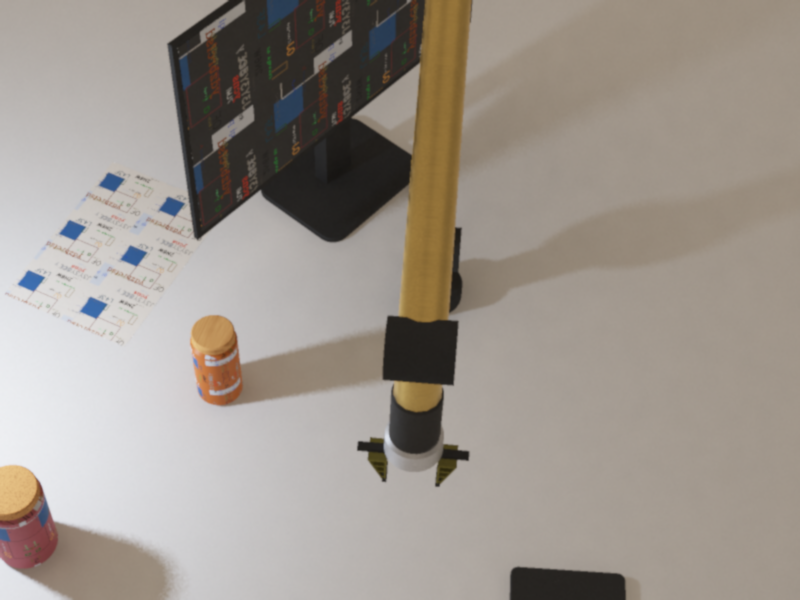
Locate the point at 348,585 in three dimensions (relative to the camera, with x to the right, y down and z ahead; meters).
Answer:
(-0.067, 0.373, 2.009)

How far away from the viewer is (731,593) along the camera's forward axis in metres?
2.012

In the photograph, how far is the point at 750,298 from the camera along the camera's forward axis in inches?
90.77

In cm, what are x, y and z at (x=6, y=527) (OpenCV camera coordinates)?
(-49.1, 28.4, 192.0)

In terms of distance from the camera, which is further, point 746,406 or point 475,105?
point 475,105

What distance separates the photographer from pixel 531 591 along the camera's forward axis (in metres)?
2.000

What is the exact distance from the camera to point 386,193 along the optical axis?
2404mm

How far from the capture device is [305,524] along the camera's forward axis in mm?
2062

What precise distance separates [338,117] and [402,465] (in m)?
0.817

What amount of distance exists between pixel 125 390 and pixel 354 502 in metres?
0.373

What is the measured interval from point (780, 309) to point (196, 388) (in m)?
0.870

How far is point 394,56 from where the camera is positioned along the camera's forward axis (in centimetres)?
233.3

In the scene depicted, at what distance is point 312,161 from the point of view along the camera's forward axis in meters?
2.442

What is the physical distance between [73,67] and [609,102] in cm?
89.4

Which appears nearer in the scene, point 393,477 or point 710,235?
point 393,477

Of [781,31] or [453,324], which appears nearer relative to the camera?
[453,324]

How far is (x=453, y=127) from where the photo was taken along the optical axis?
1.599 m

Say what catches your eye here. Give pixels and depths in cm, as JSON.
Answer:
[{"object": "monitor", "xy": [291, 105], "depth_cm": 218.0}]
